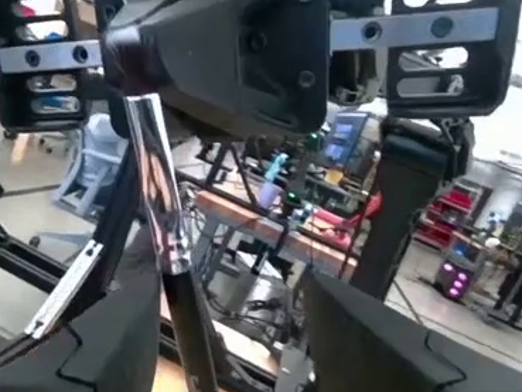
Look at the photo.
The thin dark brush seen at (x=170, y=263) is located 2 cm from the end effector's fingertips.
